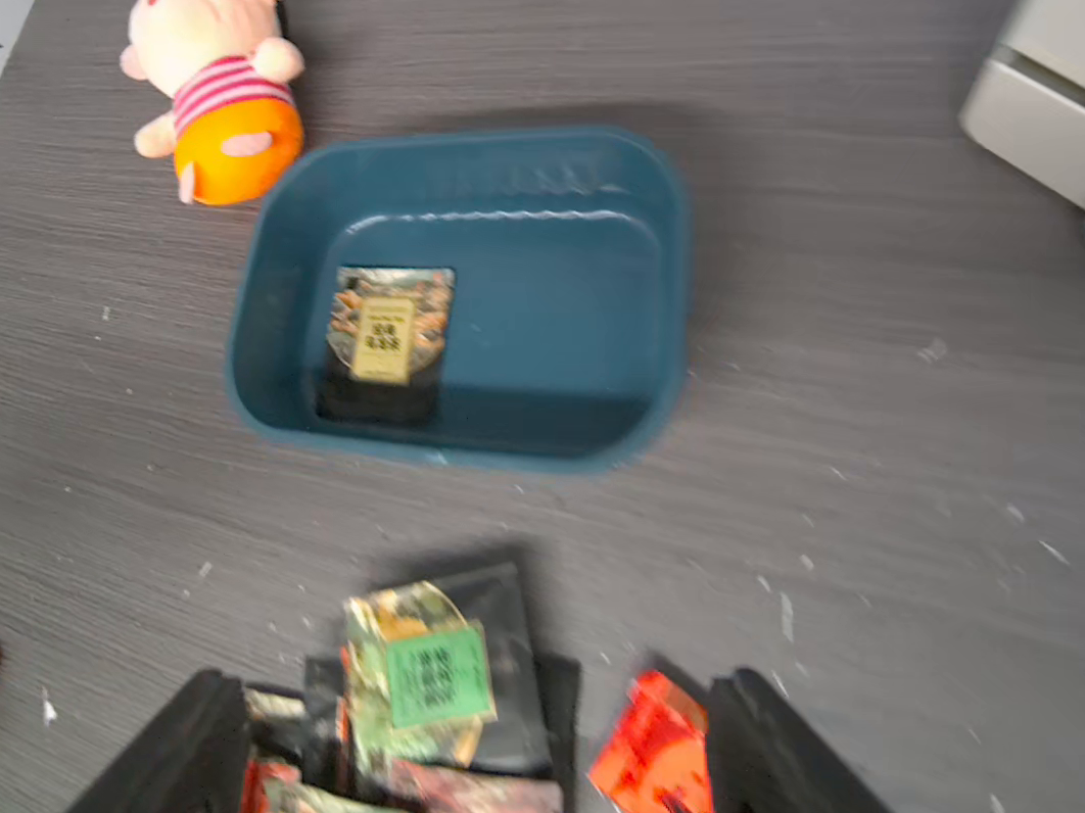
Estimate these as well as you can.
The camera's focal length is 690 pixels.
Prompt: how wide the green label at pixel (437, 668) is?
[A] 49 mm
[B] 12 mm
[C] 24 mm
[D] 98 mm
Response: A

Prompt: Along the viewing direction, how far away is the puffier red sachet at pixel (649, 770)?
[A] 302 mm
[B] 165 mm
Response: A

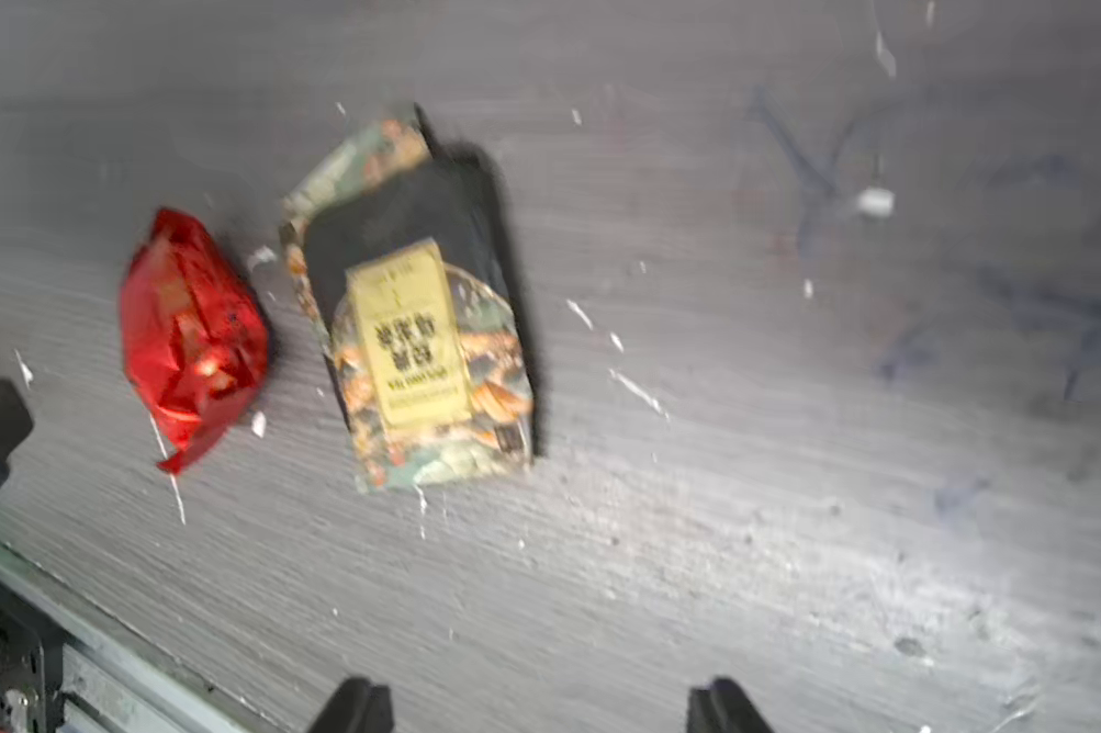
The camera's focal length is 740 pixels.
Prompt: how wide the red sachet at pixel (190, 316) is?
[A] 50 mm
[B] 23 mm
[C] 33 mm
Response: A

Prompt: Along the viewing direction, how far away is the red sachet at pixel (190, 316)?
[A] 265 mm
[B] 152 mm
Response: A

